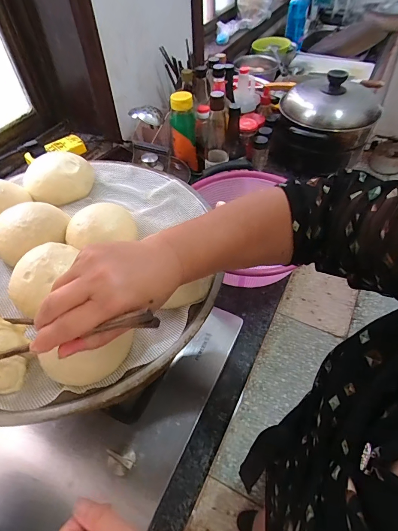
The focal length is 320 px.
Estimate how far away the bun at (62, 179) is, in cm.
47.6
